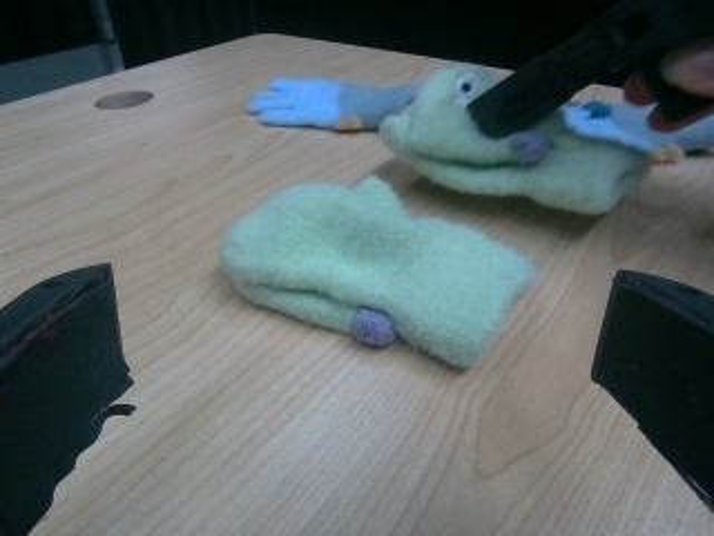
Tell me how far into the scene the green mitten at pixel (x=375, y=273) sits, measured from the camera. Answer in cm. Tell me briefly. Depth: 18.0 centimetres.
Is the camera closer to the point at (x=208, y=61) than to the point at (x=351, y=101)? No
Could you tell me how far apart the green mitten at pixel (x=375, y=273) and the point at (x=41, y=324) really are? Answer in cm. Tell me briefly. Estimated: 12.5 centimetres.
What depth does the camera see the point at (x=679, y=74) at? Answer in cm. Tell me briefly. It's about 18.0 centimetres away.
